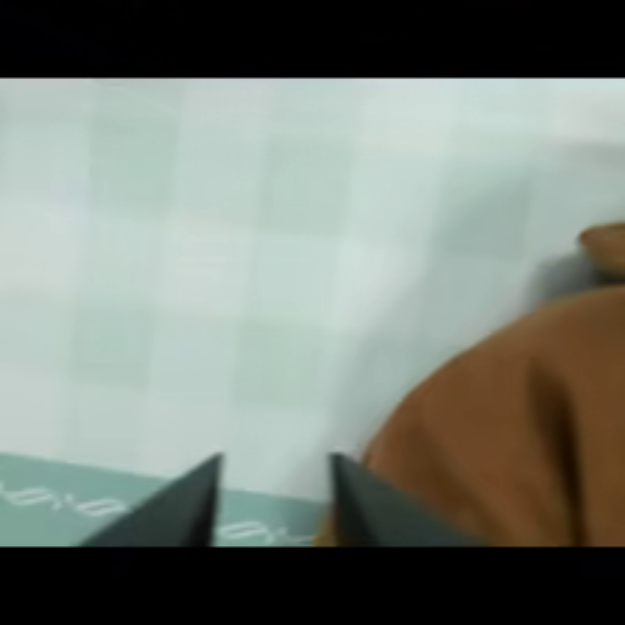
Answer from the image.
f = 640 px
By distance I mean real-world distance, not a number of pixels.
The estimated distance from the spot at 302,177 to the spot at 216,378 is 10 cm.
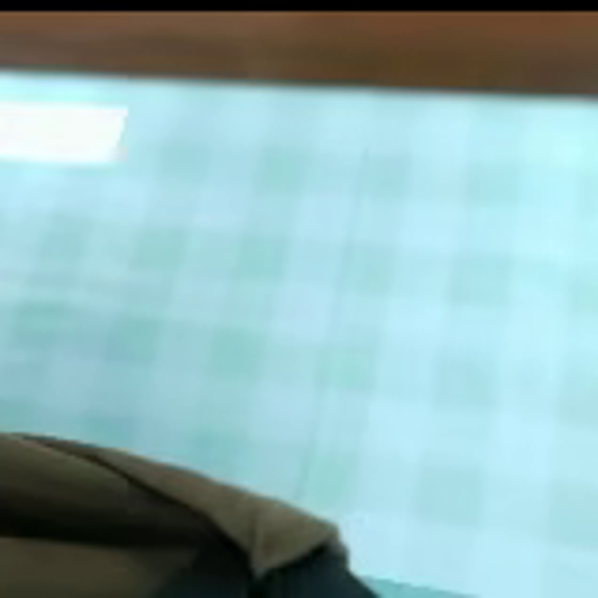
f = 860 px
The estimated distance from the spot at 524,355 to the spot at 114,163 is 35 cm.
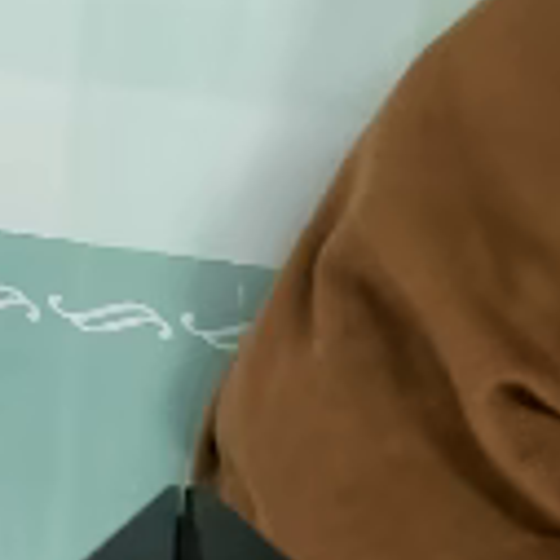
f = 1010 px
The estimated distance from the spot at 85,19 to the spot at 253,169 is 6 cm.
